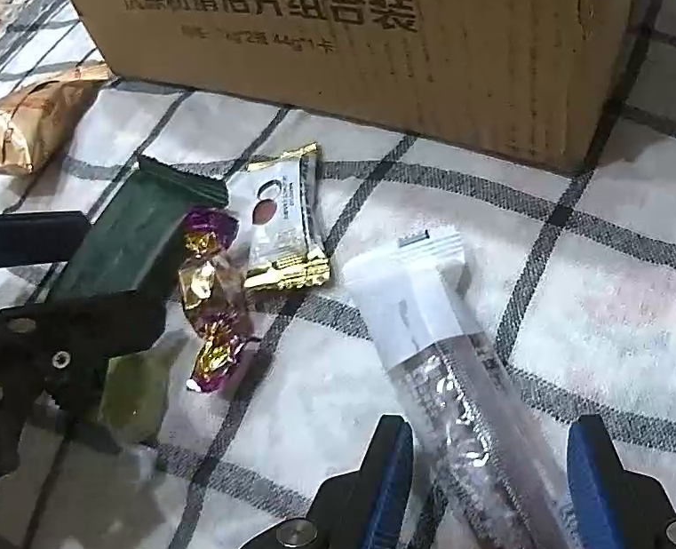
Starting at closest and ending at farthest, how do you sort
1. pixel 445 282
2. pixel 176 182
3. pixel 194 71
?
pixel 445 282 → pixel 176 182 → pixel 194 71

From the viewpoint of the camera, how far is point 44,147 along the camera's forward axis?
0.226 metres

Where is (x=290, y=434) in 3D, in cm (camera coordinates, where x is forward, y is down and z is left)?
(14.4, 4.3, 1.4)

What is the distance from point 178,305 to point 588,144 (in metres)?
0.138

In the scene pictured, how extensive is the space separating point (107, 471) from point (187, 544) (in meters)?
0.038

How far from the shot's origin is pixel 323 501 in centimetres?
9.0

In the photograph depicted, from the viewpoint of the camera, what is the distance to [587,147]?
149mm

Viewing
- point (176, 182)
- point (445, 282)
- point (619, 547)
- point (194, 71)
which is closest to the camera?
point (619, 547)

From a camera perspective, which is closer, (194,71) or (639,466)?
(639,466)

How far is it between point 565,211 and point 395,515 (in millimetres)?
104

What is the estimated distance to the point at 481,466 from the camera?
4.44 inches

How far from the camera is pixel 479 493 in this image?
0.111 metres

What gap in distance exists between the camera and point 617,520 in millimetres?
72

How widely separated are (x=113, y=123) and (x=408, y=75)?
0.157m

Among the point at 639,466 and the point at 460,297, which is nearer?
the point at 639,466

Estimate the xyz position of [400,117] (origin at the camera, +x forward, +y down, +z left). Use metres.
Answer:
(0.176, -0.052, -0.019)

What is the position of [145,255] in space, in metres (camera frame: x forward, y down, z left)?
(0.177, -0.006, 0.066)

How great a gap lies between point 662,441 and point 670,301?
4.0cm

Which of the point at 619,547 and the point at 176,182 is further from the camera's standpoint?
the point at 176,182

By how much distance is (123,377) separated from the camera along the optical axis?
159mm

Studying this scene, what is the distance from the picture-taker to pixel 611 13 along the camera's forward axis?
11.5 cm

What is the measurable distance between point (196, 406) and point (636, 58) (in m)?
0.198

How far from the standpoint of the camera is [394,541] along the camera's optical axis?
9.3 centimetres
